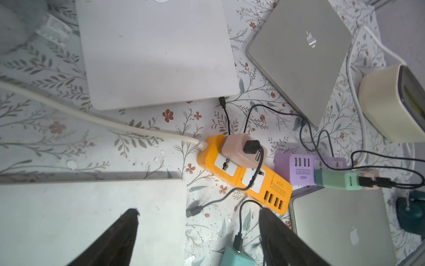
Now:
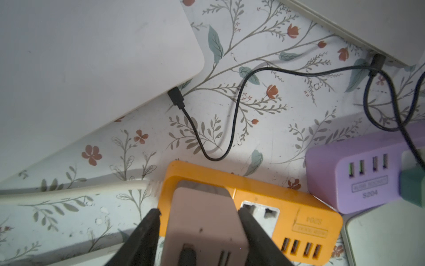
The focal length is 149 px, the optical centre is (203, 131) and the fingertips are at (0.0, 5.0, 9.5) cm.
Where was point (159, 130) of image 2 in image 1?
[207, 116]
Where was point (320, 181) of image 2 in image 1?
[282, 169]
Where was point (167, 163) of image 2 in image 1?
[207, 135]
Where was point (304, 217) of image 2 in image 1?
[276, 180]
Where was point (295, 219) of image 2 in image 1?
[272, 180]
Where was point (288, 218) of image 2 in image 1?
[269, 178]
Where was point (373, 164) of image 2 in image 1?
[304, 162]
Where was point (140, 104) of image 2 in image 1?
[206, 97]
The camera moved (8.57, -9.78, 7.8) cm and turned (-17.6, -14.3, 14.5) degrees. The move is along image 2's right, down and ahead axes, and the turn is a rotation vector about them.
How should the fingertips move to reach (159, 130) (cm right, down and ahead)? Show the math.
Match in image 1: (207, 116)
Lens distortion: small
Corrected for the turn = (207, 116) rotated by (17.6, 14.3, -14.5) degrees = (236, 60)
Disparity in x = 236 - 159 = 77 px
Pixels from centre = 236 - 203 = 33 px
Depth = (focal length · move right - pixels from centre · move ahead) / disparity = (149 · 8.57 - 33 · 7.8) / 77 = (1276.93 - 257.4) / 77 = 1019.53 / 77 = 13.2 cm
Right of the camera = (x - centre x) · depth / focal length = (159 - 203) · 13.2 / 149 = -3.9 cm
Down from the camera = (y - centre y) · depth / focal length = (130 - 131) · 13.2 / 149 = -0.1 cm
Offset = (right, down, depth) - fingertips = (-3.9, -0.1, 13.2) - (0.0, 5.0, 9.5) = (-3.9, -5.1, 3.7) cm
Would closing now pinch that exact spot? no
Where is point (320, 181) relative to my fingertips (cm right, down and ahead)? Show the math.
Match in image 1: (282, 169)
Lens distortion: small
Corrected for the turn = (282, 169) rotated by (17.6, 14.3, -14.5) degrees = (339, 95)
Disparity in y = 95 - 181 = -86 px
Pixels from centre = 95 - 131 = -36 px
Depth = (focal length · move down - pixels from centre · move ahead) / disparity = (149 · (-9.78) - (-36) · 7.8) / (-86) = (-1457.22 - (-280.8)) / (-86) = -1176.42 / (-86) = 13.7 cm
Right of the camera ≈ 10.9 cm
Down from the camera ≈ 4.3 cm
Offset = (right, down, depth) - fingertips = (10.9, 4.3, 13.7) - (0.0, 5.0, 9.5) = (10.9, -0.7, 4.2) cm
Would closing now pinch that exact spot? no
